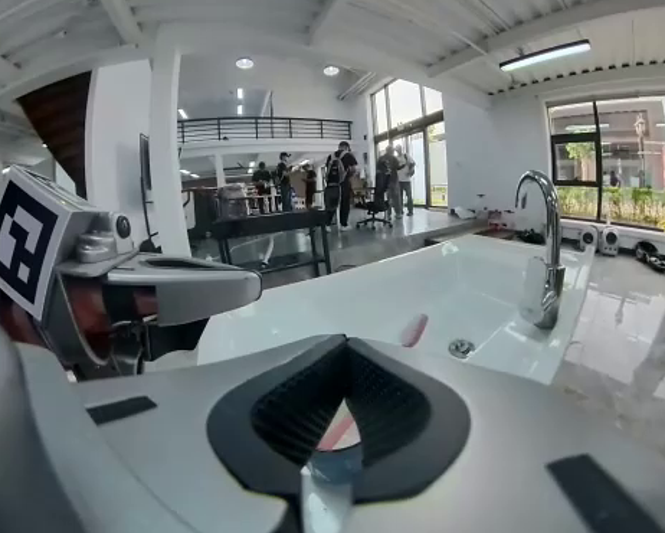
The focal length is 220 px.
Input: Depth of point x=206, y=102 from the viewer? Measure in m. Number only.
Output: 4.59
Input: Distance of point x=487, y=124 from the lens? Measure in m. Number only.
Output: 3.09
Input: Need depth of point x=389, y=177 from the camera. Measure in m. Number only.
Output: 3.51
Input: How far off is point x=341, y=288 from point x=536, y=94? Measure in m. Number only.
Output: 4.79
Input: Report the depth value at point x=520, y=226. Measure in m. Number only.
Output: 3.18
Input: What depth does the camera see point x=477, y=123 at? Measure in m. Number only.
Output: 3.26
